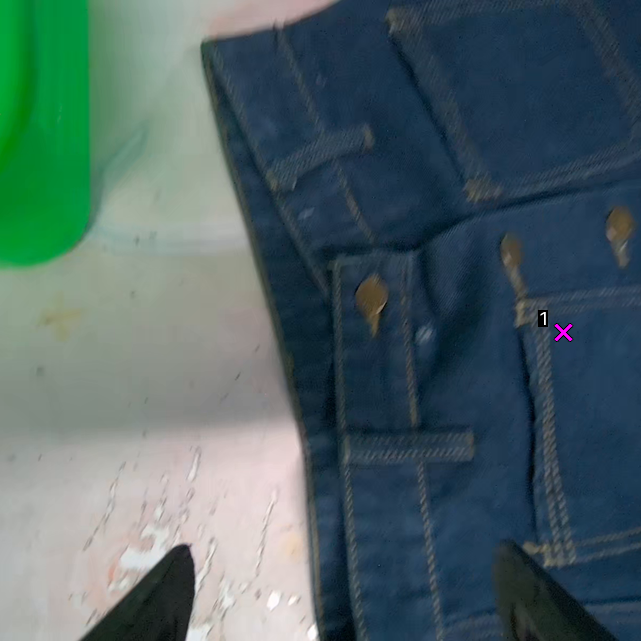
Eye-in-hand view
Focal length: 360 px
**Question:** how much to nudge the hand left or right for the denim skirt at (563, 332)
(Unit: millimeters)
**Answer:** right by 116mm

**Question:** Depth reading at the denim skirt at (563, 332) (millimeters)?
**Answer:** about 186mm

